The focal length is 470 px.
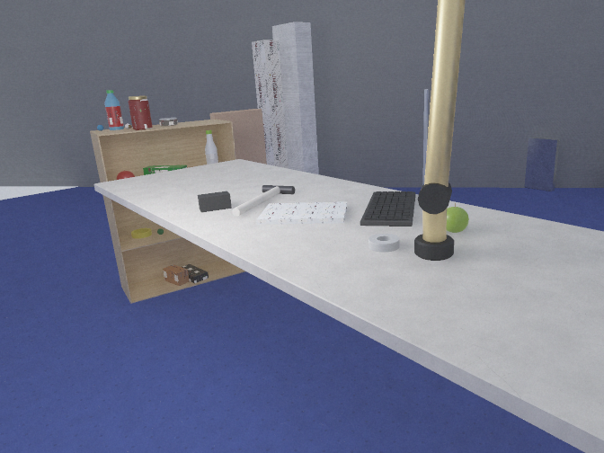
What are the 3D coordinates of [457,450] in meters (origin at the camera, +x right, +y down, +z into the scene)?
(0.437, 0.632, 1.292)

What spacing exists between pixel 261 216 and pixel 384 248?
15.92 inches

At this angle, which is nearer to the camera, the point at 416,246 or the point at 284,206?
the point at 416,246

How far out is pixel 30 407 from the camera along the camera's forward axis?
5.368 feet

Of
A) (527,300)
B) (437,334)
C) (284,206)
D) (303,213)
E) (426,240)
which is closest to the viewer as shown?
(437,334)

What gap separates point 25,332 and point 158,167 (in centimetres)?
94.6

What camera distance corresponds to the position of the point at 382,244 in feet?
3.256

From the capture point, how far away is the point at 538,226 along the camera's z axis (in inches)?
42.87

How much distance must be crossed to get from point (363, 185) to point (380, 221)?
0.451m

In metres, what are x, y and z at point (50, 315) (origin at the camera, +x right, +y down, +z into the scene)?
(-1.191, 0.421, 2.289)

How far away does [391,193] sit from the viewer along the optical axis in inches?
55.09

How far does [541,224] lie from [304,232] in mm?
578

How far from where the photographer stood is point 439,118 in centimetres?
85.9

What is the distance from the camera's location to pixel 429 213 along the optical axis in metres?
0.911

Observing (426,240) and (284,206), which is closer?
(426,240)

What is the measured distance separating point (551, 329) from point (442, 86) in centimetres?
45.6

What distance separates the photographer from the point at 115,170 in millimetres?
2385

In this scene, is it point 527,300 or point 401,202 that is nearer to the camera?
point 527,300

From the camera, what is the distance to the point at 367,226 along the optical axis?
3.831 feet

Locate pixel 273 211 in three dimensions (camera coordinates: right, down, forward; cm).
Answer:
(-7.8, -4.1, 130.4)

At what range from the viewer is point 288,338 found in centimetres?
192.6

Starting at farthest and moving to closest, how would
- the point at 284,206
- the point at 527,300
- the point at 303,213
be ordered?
the point at 284,206 > the point at 303,213 > the point at 527,300

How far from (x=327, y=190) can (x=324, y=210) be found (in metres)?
0.283
